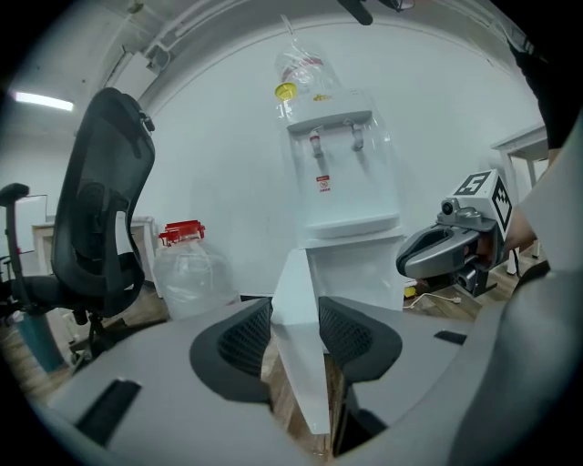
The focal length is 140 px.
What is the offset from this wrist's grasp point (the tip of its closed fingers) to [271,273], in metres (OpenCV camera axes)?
(-0.116, 0.168, 0.602)

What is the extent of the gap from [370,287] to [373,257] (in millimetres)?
104

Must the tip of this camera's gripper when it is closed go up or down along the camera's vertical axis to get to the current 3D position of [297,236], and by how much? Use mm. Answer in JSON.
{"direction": "up", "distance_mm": 43}

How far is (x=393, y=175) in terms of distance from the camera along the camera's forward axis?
283mm

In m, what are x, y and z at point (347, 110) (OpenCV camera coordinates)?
(0.149, -0.328, 0.282)

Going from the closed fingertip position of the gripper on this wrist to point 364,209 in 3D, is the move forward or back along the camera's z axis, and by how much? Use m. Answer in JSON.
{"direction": "forward", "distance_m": 0.224}

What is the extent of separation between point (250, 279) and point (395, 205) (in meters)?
0.759

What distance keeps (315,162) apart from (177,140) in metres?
1.309

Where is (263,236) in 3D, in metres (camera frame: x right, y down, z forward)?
(-0.148, 0.021, 0.704)

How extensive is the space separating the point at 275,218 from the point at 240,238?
9.60 inches

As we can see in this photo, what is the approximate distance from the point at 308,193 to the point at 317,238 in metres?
0.125

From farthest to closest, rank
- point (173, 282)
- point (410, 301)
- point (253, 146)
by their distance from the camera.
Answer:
point (253, 146) > point (410, 301) > point (173, 282)

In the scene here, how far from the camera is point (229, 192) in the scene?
73.7cm

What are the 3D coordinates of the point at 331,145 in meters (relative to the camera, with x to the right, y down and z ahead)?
(0.109, -0.244, 0.338)

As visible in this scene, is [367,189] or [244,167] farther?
[244,167]

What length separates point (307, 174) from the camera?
35.9 cm

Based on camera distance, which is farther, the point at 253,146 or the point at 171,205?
the point at 171,205

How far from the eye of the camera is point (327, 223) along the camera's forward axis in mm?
327

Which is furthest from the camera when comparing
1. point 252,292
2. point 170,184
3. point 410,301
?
point 170,184

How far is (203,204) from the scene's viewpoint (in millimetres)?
796

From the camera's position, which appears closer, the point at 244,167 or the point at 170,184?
the point at 244,167

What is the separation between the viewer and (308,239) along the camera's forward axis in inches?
13.64

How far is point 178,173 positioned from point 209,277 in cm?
102.4

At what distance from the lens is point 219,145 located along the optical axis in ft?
2.398

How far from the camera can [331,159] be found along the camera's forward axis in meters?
0.343

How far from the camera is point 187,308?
0.295m

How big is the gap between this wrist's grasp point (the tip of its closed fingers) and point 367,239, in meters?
0.266
